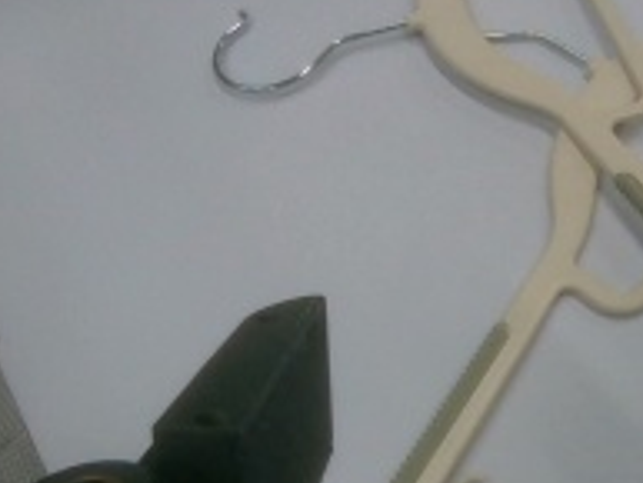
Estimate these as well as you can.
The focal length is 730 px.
From the camera's point of view, is point (308, 188) more than 100mm away? Yes.
Does point (264, 14) appear closer to the camera than point (454, 424) in this picture? No.
Camera distance of point (81, 434)? Tell me briefly. Roughly 226mm from the viewpoint.
Depth reading at point (621, 251)? Tell me briefly. Around 211mm.
Depth reading at point (381, 328)? Tell me briefly. It's about 219mm away.
What's the camera's distance to point (214, 168)? Tell me briefly. Depth: 275mm.
How far would I have to move to get from point (381, 328) to point (264, 14) in a straight line? Tell me briefly. approx 161mm
